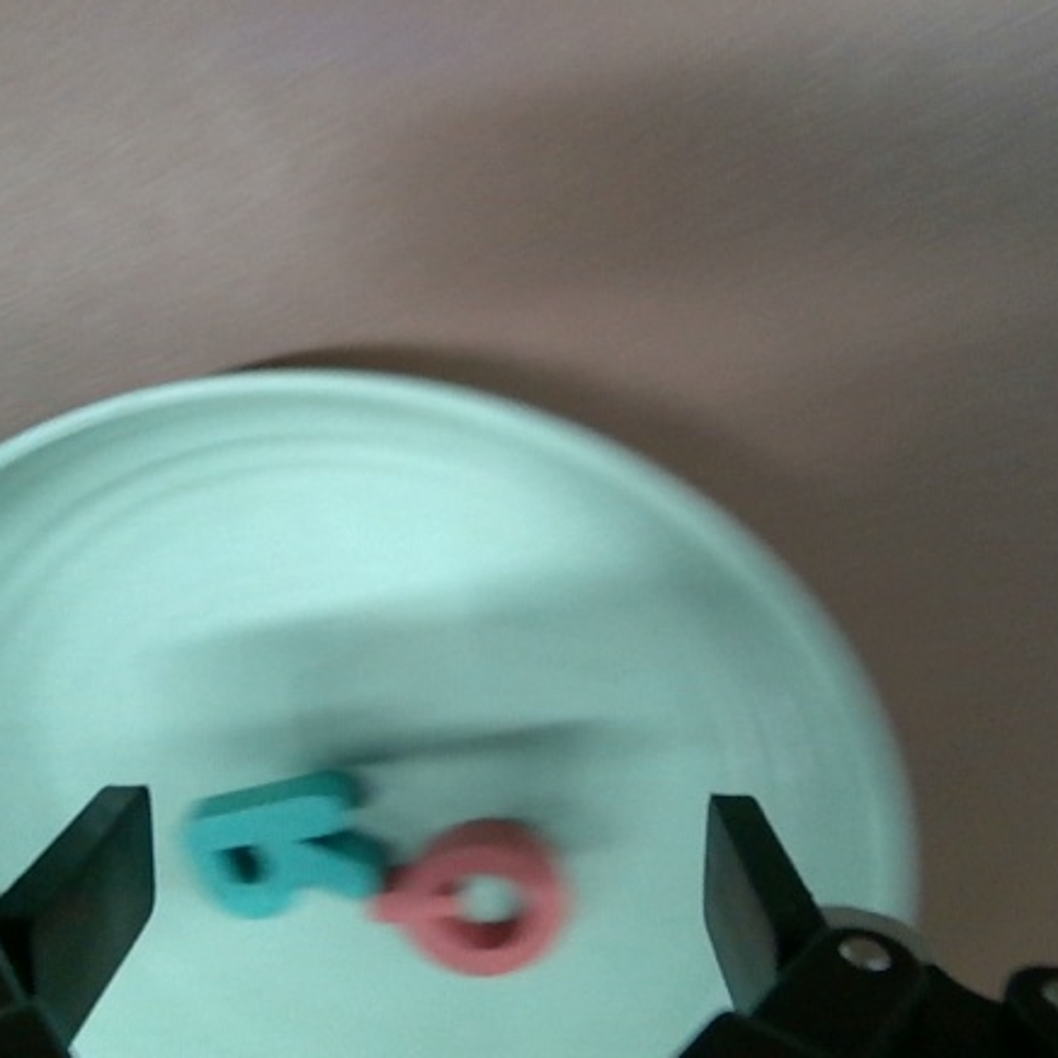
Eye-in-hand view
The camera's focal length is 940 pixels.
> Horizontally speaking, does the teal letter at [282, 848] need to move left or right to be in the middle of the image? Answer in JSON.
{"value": "right"}
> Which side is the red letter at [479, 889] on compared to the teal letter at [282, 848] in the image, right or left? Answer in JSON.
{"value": "right"}
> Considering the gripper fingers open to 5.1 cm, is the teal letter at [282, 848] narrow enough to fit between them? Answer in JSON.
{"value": true}
